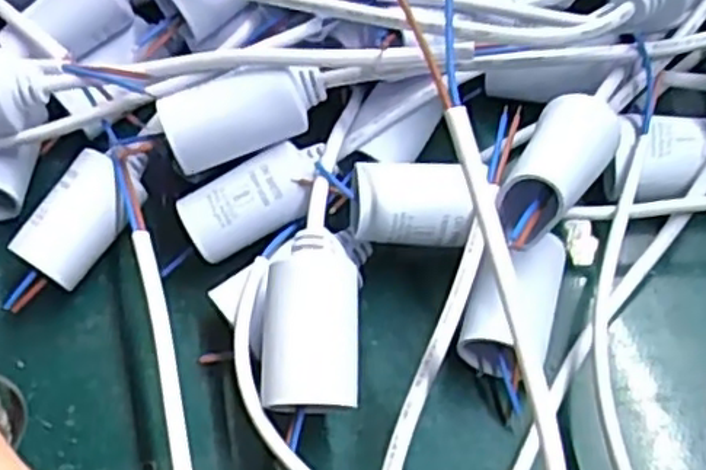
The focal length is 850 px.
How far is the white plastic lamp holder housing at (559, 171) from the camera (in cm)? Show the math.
Edges: (599, 98), (515, 249)
Real span ≈ 5.1 cm
Span in the image = sqrt((599 - 515)^2 + (249 - 98)^2) = 173 px
Distance = focal length * real span / span in the image = 850 * 5.1 / 173 = 25.1 cm
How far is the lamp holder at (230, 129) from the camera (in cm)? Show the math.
Edges: (166, 141), (321, 82)
Real span ≈ 5.2 cm
Span in the image = sqrt((321 - 166)^2 + (141 - 82)^2) = 166 px
Distance = focal length * real span / span in the image = 850 * 5.2 / 166 = 26.6 cm
